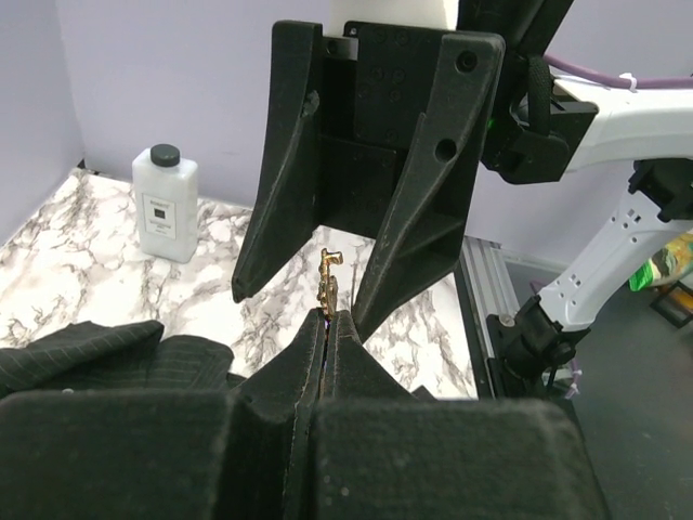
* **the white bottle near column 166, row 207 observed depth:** 58 centimetres
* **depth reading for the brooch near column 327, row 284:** 15 centimetres
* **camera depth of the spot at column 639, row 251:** 48 centimetres
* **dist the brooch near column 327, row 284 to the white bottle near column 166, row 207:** 50 centimetres
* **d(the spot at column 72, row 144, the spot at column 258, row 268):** 73 centimetres
